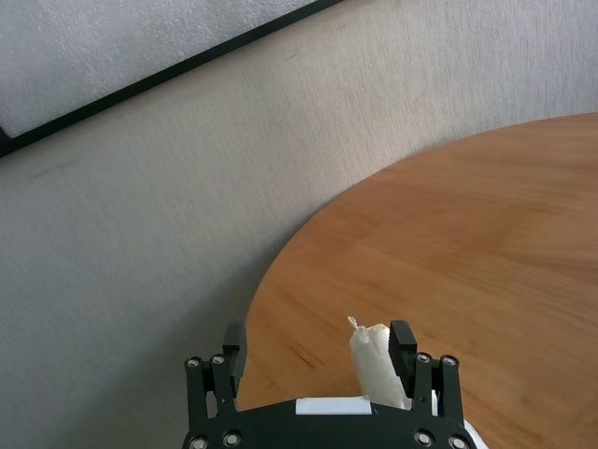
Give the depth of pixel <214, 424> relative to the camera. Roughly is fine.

approx. 10 cm

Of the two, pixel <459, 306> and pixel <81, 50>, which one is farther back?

pixel <81, 50>

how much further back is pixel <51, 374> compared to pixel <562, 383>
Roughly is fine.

approx. 28 cm

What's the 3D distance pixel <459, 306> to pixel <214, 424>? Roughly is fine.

approx. 26 cm

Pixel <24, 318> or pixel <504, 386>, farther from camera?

pixel <24, 318>

